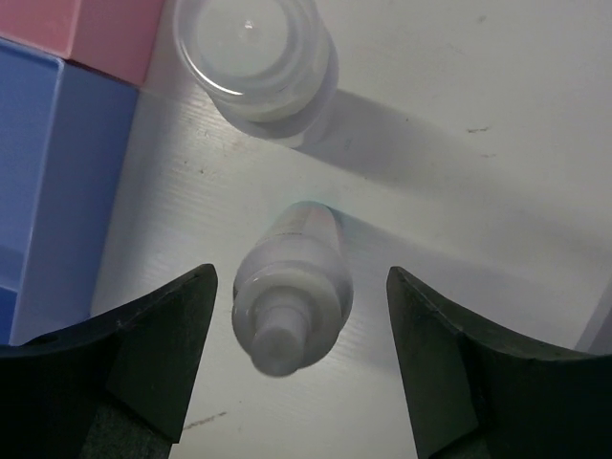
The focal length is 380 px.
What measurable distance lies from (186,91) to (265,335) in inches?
7.31

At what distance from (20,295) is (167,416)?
136 mm

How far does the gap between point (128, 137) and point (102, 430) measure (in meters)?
0.209

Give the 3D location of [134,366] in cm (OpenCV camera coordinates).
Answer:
(-4.1, 3.2, 8.5)

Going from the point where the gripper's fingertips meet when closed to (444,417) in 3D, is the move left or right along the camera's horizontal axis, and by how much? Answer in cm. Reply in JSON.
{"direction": "right", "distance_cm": 3.6}

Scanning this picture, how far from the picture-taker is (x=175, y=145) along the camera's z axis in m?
0.241

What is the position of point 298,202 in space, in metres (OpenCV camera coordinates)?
(-0.010, -0.016, 0.245)

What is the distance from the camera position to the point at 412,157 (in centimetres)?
23.8

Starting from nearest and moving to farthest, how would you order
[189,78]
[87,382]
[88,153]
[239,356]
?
[87,382]
[88,153]
[189,78]
[239,356]

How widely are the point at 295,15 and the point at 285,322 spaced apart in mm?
78

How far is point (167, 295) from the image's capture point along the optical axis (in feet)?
0.351

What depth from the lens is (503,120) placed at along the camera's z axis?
232 mm

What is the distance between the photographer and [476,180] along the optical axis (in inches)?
9.40

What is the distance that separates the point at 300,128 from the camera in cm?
11.8

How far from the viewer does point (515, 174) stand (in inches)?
9.34

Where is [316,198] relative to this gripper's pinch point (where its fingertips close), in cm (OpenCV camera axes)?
(0.7, -3.7, 9.5)

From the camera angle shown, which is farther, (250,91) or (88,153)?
(88,153)

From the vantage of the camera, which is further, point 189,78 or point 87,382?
point 189,78

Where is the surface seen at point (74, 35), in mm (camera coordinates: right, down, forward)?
(-105, -84, 163)

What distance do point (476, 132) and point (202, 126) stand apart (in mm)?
173

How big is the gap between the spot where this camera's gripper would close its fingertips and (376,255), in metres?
0.111

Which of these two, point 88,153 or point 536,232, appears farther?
point 536,232

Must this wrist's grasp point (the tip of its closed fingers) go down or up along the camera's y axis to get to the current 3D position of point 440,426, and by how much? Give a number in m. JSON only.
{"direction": "down", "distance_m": 0.029}

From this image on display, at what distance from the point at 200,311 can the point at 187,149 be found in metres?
0.141

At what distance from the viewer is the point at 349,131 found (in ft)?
0.775

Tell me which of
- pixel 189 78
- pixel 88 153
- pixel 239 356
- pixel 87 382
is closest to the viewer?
pixel 87 382

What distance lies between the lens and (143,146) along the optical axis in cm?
24.2
